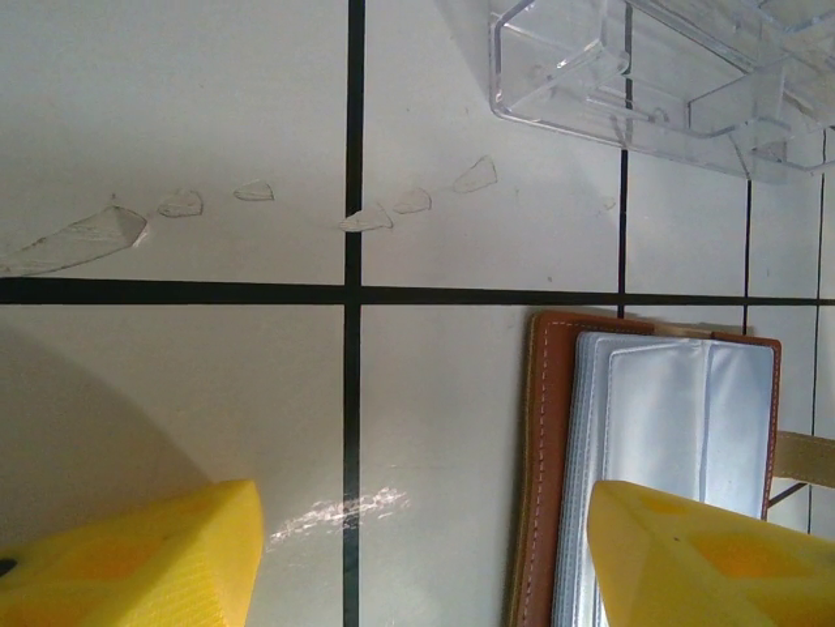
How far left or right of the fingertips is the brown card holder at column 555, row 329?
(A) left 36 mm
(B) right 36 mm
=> (B)
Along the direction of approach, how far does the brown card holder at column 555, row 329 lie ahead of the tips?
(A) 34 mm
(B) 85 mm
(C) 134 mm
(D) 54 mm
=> (D)
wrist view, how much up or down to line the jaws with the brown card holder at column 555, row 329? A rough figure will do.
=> up 7 mm
